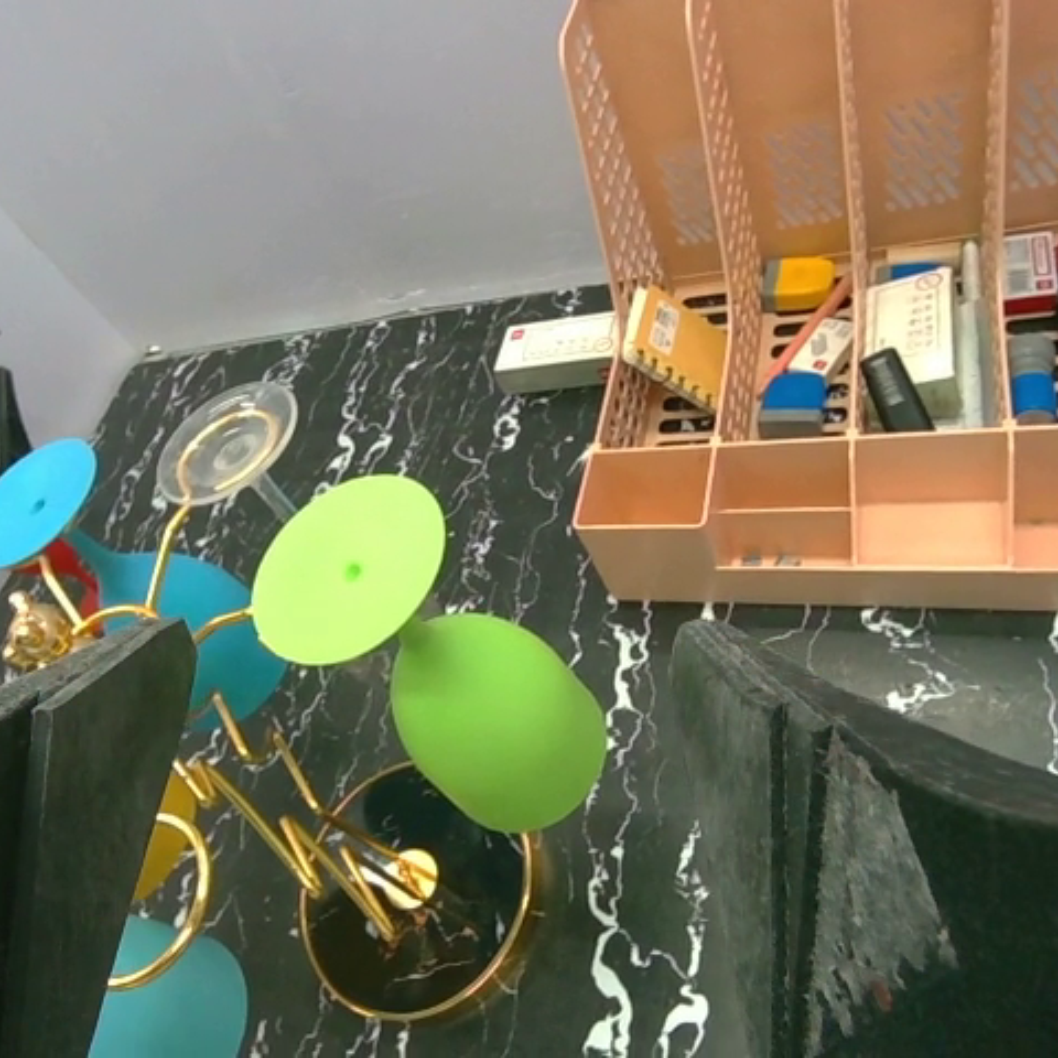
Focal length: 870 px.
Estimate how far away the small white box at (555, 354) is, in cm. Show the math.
Actual size ≈ 6.0 cm
Edge pixels: (552, 320), (559, 386)
Size in the image = √((559 − 552)² + (386 − 320)²) = 66 px
Distance from the camera = focal length × actual size ÷ size in the image = 870 × 6.0 ÷ 66 = 79.1 cm
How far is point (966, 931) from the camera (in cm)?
6.6
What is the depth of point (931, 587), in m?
0.498
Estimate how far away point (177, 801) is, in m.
0.349
